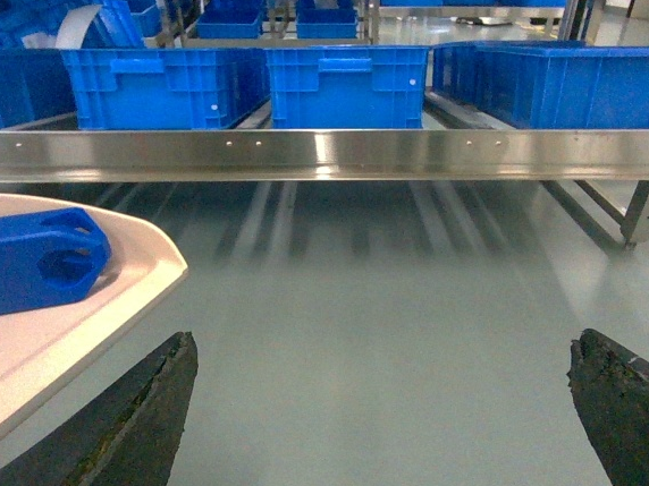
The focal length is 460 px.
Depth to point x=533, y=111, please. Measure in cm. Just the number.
90.4
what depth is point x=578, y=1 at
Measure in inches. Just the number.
56.3
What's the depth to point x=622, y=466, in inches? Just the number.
3.2
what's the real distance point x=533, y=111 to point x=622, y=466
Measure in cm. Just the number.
95.3
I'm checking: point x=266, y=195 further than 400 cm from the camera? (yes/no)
no
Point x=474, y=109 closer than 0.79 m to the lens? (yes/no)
no
